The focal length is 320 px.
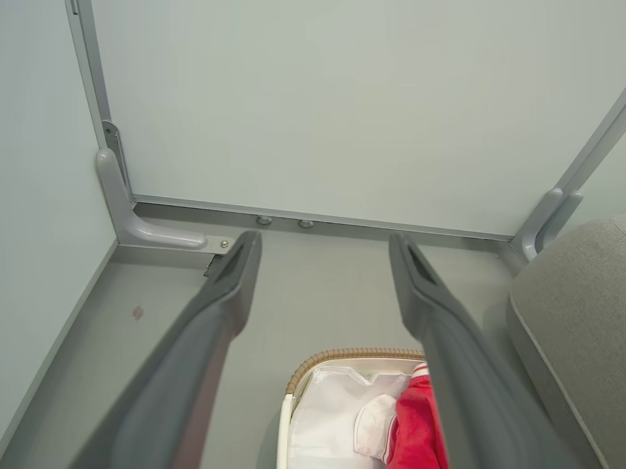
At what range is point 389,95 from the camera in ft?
1.850

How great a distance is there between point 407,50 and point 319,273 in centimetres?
46.4

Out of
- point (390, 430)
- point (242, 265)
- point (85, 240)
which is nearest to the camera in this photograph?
point (242, 265)

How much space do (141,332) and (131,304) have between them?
6.5cm

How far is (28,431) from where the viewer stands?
0.411 meters

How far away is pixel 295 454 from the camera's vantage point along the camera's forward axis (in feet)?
1.284

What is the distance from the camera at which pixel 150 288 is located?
0.605m

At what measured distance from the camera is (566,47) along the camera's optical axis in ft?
1.722

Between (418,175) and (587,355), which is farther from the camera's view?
(418,175)

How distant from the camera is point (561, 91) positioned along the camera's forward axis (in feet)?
1.896

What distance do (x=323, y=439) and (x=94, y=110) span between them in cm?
55.3

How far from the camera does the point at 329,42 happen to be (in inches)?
19.66

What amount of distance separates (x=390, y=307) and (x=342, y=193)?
0.876 feet

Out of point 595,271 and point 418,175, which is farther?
point 418,175

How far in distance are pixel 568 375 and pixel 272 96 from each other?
64.9 cm

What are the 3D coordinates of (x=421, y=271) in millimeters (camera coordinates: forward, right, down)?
(85, 29, 10)

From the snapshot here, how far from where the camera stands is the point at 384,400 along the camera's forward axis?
0.453 meters

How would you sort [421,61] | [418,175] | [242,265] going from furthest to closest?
[418,175] → [421,61] → [242,265]

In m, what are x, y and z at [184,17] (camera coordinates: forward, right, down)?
(0.462, -0.194, -0.330)

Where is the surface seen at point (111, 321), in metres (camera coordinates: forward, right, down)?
(0.545, -0.346, 0.150)

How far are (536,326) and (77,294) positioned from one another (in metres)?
0.731

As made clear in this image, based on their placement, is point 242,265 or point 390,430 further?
point 390,430

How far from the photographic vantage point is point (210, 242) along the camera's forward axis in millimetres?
618
